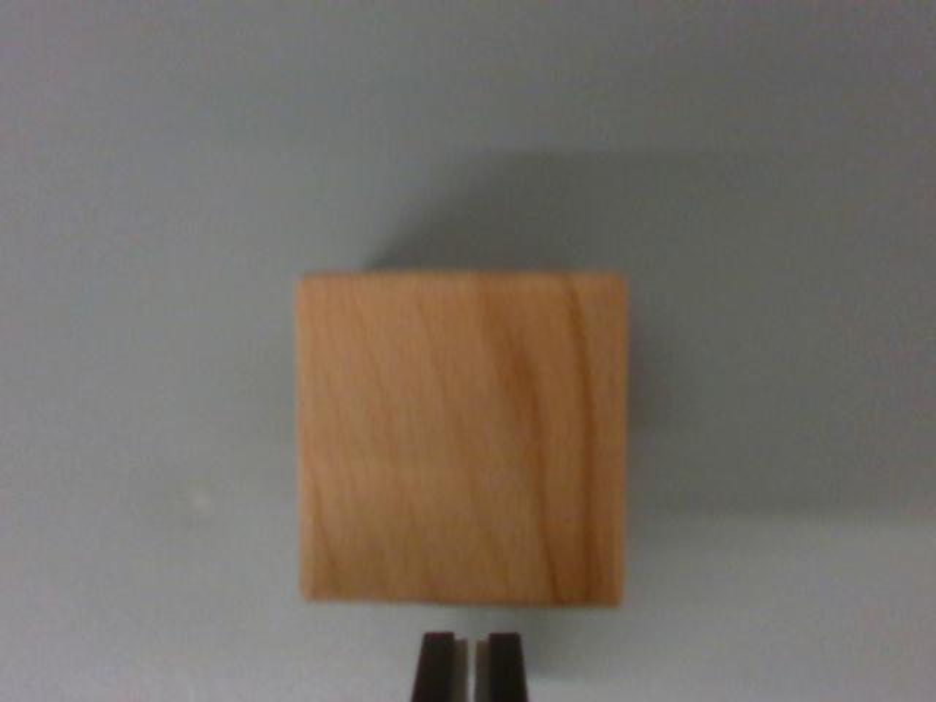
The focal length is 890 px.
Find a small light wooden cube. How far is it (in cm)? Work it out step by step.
Pixel: (462, 395)
Endpoints: (459, 601), (462, 272)
Size in the image = √((462 − 459)² + (601 − 272)²) = 329 px
True size ≈ 4.4 cm
Depth = focal length × true size ÷ size in the image = 890 × 4.4 ÷ 329 = 11.9 cm
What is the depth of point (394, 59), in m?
0.156
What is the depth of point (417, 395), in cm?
11.7
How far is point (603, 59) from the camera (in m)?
0.155
